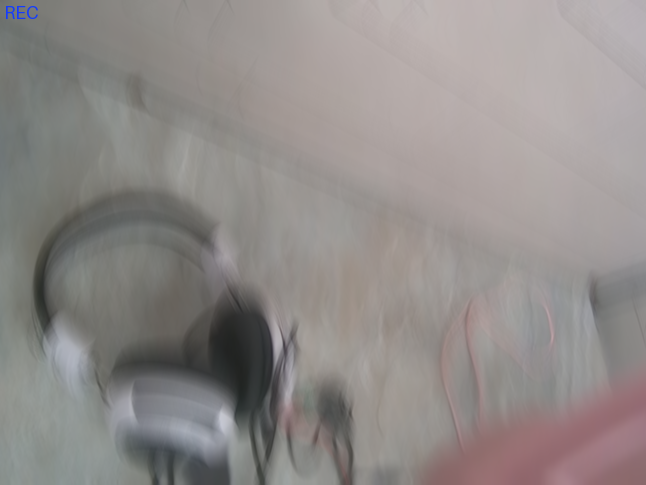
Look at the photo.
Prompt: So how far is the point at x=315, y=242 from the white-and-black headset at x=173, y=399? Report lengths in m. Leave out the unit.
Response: 0.284

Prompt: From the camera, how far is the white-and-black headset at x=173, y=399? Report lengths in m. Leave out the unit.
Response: 0.356

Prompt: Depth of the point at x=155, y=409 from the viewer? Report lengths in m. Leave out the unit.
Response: 0.357

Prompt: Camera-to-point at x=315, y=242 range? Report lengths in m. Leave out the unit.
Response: 0.603

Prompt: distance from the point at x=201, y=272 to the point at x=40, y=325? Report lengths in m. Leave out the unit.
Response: 0.147

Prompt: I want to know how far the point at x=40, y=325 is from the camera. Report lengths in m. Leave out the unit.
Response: 0.414

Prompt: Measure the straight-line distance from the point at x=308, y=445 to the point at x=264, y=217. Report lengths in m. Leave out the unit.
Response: 0.234

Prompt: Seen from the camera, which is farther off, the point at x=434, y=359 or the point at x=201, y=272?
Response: point at x=434, y=359

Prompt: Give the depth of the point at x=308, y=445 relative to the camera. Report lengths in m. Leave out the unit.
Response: 0.509

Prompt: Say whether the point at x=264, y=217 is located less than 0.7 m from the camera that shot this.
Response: yep

